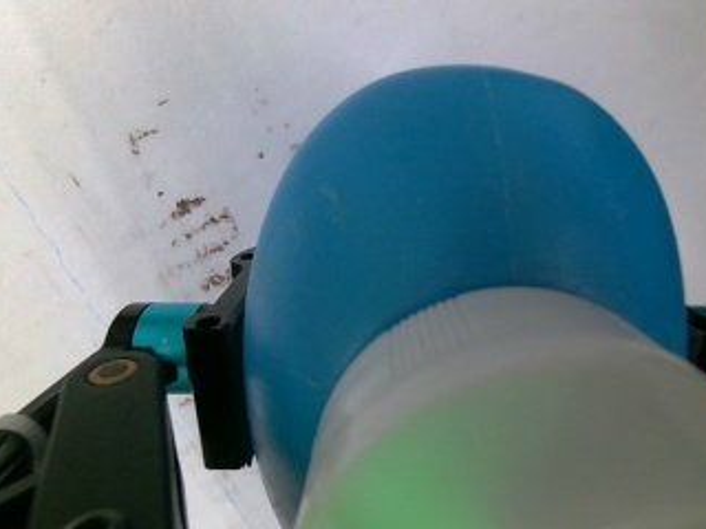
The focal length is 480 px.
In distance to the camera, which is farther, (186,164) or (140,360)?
(186,164)

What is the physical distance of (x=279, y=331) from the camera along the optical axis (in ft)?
0.292

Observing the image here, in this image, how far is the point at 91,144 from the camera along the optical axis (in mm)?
211

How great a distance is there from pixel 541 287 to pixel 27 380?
250 millimetres

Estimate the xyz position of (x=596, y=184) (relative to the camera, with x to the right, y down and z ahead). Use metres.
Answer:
(0.044, -0.015, 0.083)

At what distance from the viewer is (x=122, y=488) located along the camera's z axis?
63 mm

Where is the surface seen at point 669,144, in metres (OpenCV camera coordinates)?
(0.142, -0.054, 0.203)

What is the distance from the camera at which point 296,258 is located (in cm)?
8.8

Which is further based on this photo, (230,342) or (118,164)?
(118,164)

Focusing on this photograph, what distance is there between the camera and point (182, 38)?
20.0cm

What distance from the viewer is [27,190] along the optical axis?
0.217 metres

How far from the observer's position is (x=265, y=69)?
0.662 feet

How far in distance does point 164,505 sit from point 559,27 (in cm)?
21.5

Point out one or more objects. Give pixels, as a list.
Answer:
- pale screw cap (539, 419)

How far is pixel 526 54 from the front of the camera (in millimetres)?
196

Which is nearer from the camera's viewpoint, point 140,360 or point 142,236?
point 140,360

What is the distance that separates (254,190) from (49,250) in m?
0.096

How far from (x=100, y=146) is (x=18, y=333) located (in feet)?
0.319
